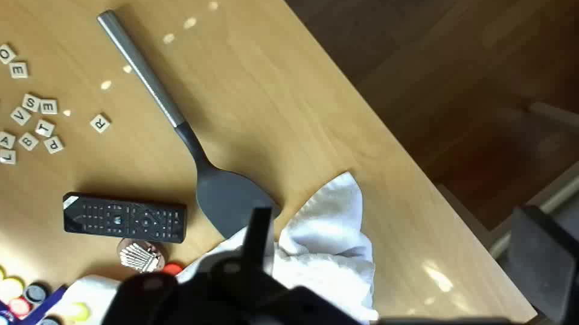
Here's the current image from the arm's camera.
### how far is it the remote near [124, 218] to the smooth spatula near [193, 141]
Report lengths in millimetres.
Around 144 mm, point to point.

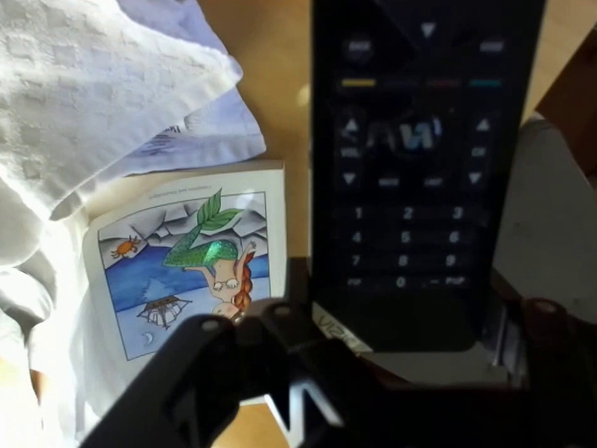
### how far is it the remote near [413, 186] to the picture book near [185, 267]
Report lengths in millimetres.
Around 216 mm, point to point.

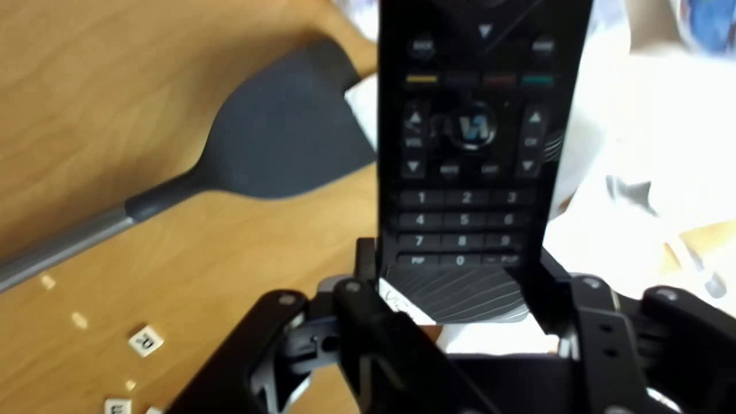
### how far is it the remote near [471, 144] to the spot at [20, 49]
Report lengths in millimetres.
Around 315 mm, point to point.

